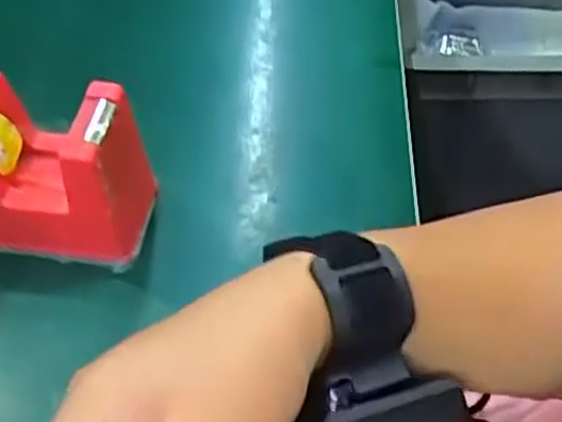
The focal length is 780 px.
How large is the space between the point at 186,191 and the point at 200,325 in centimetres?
63.9

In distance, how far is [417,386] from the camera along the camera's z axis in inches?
11.02

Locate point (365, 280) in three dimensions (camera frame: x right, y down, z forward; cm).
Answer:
(2.9, 2.4, 26.8)

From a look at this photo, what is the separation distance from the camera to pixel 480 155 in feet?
2.23

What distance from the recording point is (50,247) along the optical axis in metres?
0.39

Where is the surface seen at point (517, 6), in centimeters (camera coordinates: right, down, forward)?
(29.6, -25.4, 96.5)

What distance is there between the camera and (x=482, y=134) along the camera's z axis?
66.0cm

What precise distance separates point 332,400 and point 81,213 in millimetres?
163

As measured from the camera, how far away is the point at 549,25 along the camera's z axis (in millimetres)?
1001

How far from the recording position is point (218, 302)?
0.858ft

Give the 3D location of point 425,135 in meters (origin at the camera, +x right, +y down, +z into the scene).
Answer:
(0.124, -0.064, 0.667)

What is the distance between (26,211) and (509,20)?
77.5 centimetres

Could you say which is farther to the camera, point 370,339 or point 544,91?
point 544,91

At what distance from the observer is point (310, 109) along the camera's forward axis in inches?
27.59

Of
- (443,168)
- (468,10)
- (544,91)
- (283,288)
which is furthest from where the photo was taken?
(468,10)

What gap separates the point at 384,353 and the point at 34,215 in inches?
7.40

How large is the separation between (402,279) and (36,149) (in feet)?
0.68

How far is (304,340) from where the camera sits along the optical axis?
256 millimetres

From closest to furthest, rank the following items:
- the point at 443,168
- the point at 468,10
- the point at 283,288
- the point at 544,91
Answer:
the point at 283,288 < the point at 544,91 < the point at 443,168 < the point at 468,10

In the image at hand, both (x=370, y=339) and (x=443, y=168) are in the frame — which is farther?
(x=443, y=168)

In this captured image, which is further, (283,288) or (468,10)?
(468,10)

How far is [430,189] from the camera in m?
0.72

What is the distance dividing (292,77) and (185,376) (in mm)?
452
